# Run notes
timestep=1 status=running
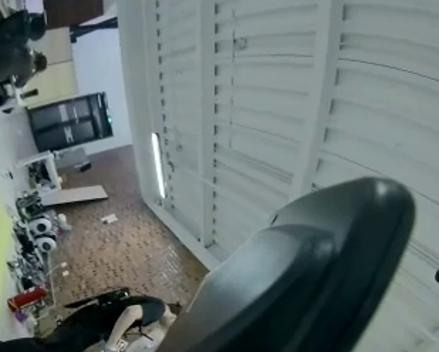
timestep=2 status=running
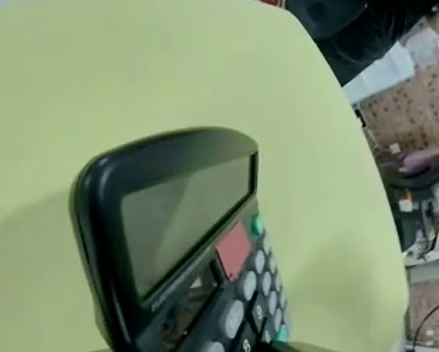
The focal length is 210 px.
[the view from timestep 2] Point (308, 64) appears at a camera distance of 0.31 m.
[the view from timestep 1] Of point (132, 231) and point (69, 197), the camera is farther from point (69, 197).
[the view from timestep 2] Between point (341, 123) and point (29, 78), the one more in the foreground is point (29, 78).
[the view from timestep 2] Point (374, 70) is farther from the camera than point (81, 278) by 1.42 m.
